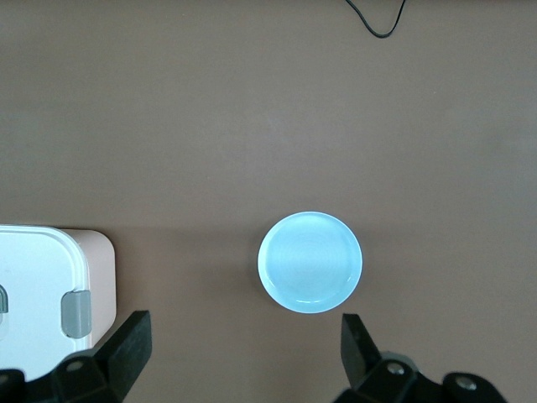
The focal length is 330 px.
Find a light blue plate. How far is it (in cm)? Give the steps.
Pixel: (310, 262)
Opposite edges: (258, 262), (362, 262)
Size in pixels = 362 - 258 = 104 px
Physical size ~ 18.6 cm
Distance = focal length * physical size / size in pixels = 330 * 18.6 / 104 = 59.0 cm
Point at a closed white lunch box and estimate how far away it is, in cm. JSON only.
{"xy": [42, 277], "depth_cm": 44.6}
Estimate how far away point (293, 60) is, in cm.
56.9
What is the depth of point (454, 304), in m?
0.596
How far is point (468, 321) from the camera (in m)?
0.597
